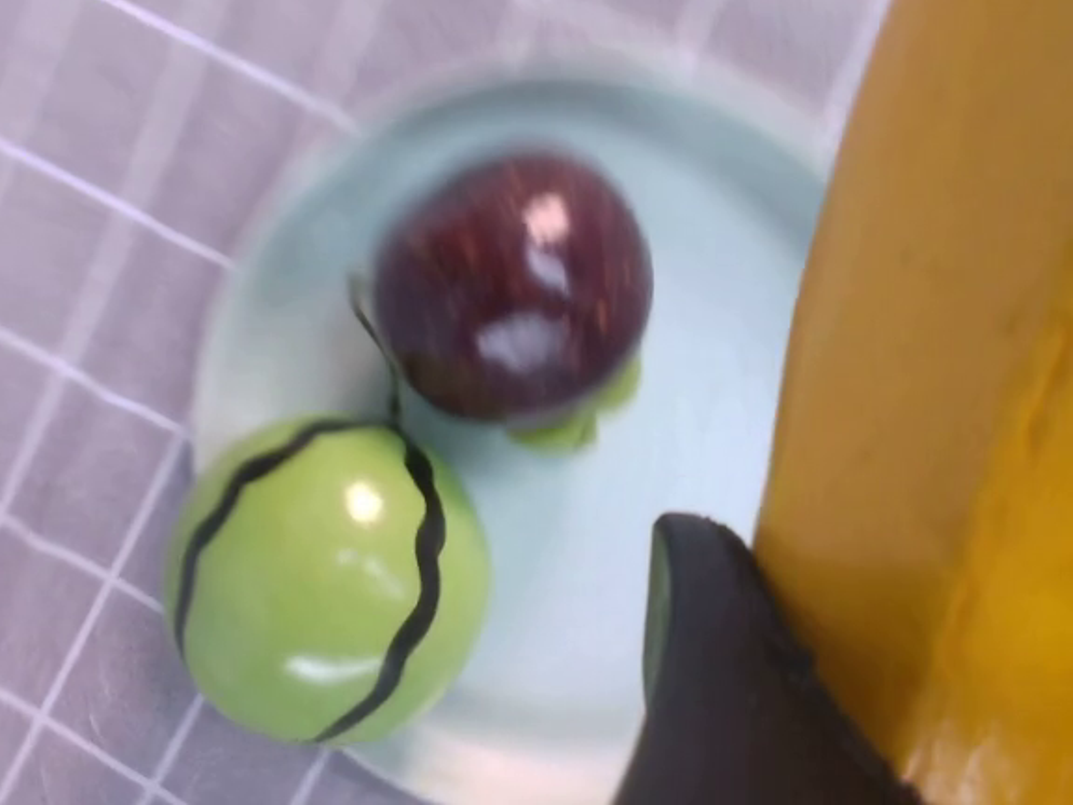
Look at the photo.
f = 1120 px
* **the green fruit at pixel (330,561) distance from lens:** 25 centimeters
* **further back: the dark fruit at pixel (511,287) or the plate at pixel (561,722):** The plate
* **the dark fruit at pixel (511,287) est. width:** 6 centimeters
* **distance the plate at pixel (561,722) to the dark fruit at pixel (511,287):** 13 centimeters
